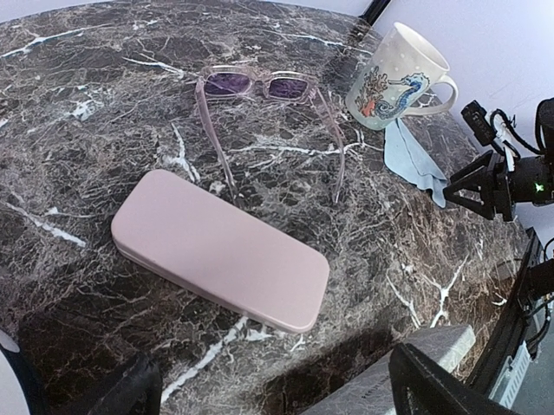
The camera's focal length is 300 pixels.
Prompt: Nearer to camera: the spot at pixel (451, 188), or the spot at pixel (196, 165)?
Response: the spot at pixel (196, 165)

Prompt: Let me know the depth of the spot at pixel (263, 366).
Response: 20.4 cm

Prompt: How far from the spot at pixel (316, 213) is the spot at pixel (376, 277)?
Response: 9.0 cm

